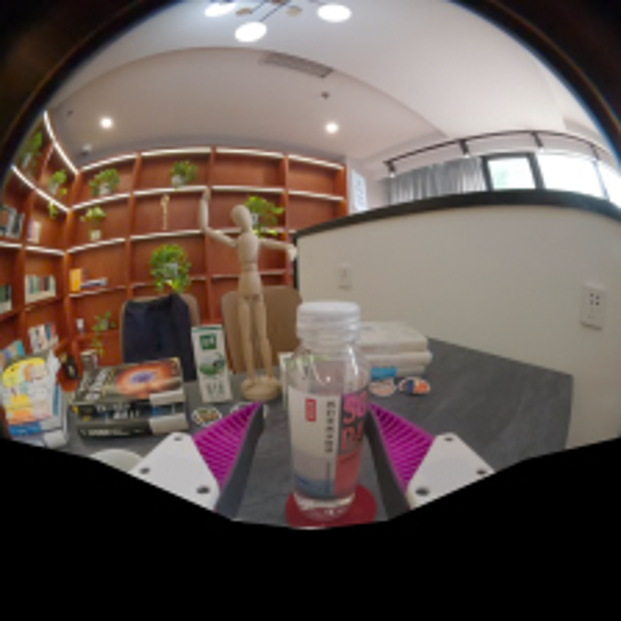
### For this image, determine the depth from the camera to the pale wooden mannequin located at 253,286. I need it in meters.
The camera is 0.378 meters from the pale wooden mannequin located at 253,286.

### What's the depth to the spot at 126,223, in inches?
Roughly 67.5 inches.

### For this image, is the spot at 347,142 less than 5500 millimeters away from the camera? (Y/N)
Y

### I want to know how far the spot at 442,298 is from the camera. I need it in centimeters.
It's 62.8 centimeters away.

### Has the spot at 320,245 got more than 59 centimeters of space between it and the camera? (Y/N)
Y

